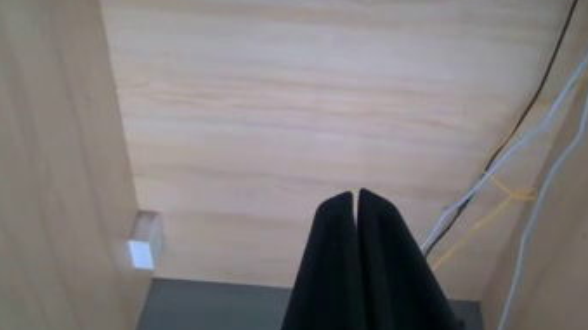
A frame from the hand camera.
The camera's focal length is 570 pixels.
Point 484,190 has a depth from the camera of 105.0 centimeters.
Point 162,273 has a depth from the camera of 126.1 centimeters.
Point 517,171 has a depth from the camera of 101.3 centimeters.
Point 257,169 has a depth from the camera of 106.3 centimeters.
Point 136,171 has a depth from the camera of 108.2 centimeters.
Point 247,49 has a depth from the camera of 91.6 centimeters.
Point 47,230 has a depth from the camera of 75.6 centimeters.
